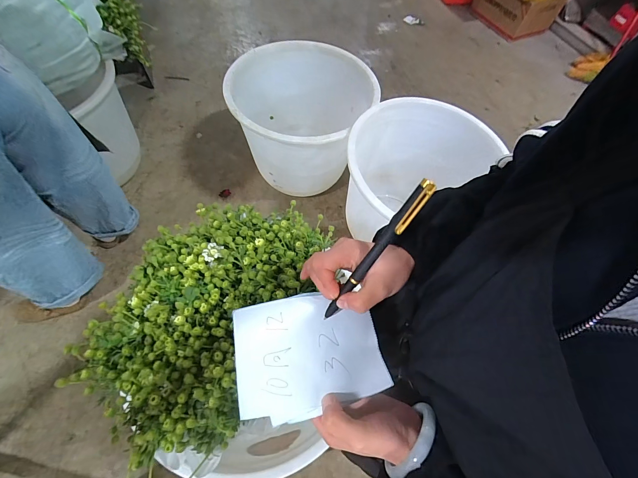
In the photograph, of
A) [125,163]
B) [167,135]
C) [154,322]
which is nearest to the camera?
[154,322]

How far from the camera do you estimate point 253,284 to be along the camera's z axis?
1.730 ft

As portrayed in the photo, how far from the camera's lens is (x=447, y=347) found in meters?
0.230

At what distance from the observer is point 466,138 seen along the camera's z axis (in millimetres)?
1326

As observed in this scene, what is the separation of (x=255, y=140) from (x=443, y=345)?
109.9 cm

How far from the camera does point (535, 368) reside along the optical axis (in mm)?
164

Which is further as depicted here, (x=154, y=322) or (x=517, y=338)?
(x=154, y=322)

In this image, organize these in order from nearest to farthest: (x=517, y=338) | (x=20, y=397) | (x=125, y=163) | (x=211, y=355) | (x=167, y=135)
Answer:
(x=517, y=338), (x=211, y=355), (x=20, y=397), (x=125, y=163), (x=167, y=135)

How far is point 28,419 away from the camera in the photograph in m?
1.120

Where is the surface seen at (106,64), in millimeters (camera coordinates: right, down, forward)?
(-961, -787, 1343)

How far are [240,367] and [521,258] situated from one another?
25.7cm

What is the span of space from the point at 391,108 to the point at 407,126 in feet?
0.432

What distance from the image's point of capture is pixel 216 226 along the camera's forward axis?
24.34 inches

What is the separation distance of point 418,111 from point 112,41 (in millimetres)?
1325

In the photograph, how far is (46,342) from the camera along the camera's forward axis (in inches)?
48.93

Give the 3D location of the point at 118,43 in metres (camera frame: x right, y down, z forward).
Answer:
(-0.862, -0.842, 1.277)

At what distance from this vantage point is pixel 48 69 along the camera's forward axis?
119.7 cm

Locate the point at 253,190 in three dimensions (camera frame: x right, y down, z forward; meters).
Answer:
(-0.355, -0.263, 1.602)

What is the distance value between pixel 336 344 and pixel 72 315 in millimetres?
1491

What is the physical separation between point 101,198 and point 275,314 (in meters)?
1.198

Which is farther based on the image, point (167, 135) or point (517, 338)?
point (167, 135)

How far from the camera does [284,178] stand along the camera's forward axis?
1.368 meters

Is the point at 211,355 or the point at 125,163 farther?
the point at 125,163
